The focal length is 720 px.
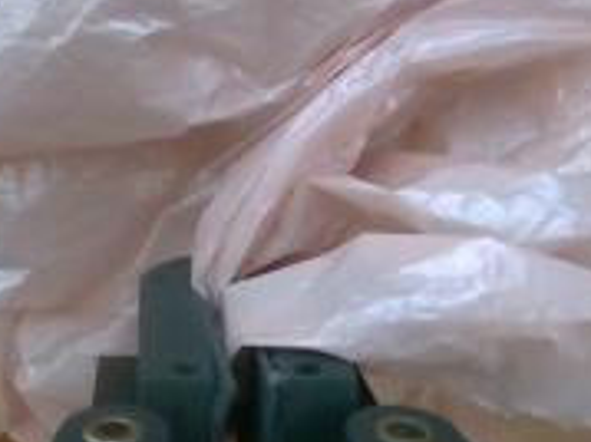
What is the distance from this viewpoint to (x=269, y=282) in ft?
0.314

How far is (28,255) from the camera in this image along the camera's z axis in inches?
5.25

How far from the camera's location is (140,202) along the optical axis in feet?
0.434

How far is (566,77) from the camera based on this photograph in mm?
108

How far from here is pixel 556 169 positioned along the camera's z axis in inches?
4.01

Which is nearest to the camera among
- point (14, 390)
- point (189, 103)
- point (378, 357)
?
point (378, 357)

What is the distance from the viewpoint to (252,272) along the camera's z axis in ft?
0.347

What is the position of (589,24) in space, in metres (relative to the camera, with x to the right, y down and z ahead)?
(0.038, -0.026, 0.108)

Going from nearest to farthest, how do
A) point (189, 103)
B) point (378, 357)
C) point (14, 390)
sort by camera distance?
point (378, 357), point (189, 103), point (14, 390)

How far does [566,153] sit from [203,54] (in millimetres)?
53

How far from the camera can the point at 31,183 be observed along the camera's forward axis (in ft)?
0.416

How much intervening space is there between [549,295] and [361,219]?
26 millimetres

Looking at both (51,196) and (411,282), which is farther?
(51,196)

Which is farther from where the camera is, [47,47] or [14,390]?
[14,390]

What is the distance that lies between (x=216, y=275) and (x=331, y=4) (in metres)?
0.044

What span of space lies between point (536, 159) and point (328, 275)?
0.110 ft

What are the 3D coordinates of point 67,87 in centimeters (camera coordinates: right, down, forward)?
(-3.6, -2.1, 11.0)

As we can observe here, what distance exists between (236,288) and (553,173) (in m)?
0.043

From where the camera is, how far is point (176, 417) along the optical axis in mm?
77

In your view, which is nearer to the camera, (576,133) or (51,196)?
(576,133)

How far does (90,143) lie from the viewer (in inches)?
4.63

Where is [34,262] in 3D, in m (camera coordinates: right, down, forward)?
(-0.051, 0.008, 0.134)
